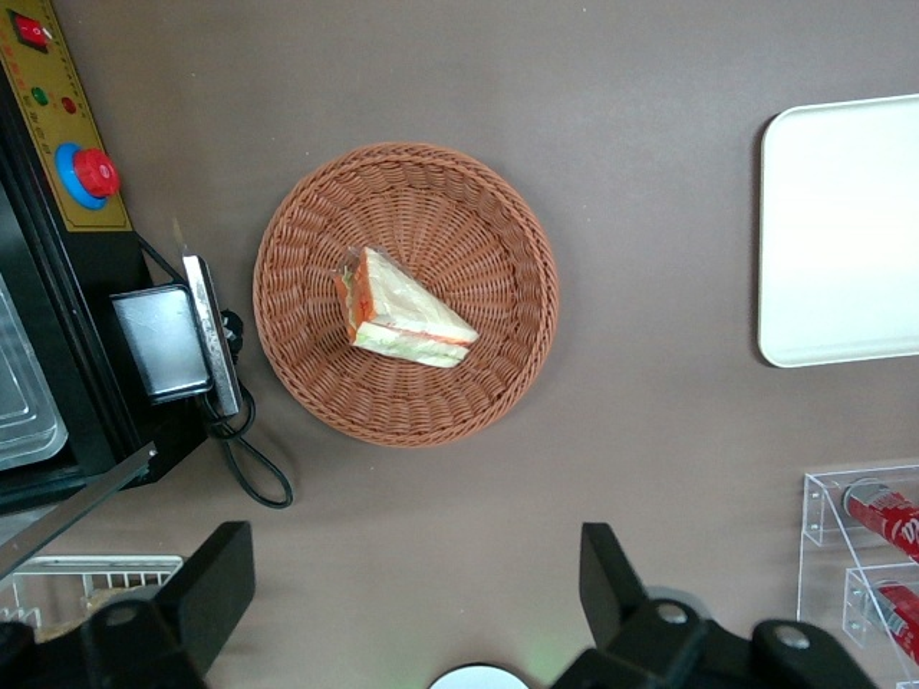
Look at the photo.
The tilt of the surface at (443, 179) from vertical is 29°.
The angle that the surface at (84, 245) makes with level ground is 88°.
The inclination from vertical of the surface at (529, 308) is 28°.
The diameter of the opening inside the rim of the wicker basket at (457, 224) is 27 cm.
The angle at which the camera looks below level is 78°.
